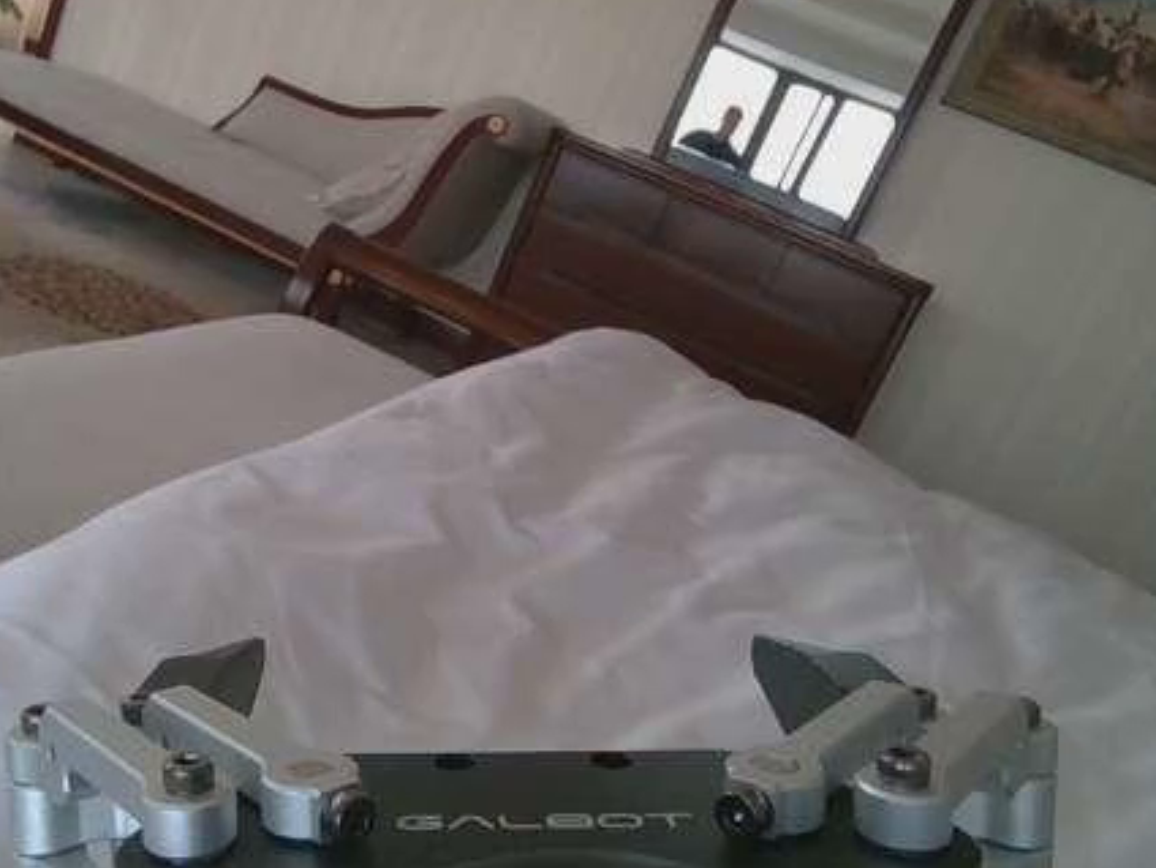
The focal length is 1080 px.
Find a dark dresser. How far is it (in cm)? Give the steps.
Location: (784, 306)
Edges: (524, 212), (894, 356)
Apparent size = sqrt((894 - 524)**2 + (356 - 212)**2) = 397 px
Real size ~ 110.5 cm
Distance = focal length * real size / apparent size = 1080 * 110.5 / 397 = 300.6 cm
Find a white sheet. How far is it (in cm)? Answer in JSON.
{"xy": [542, 548], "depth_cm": 71.0}
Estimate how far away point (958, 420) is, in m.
3.29
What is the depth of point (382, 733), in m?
0.46
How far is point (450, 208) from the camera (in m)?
3.09
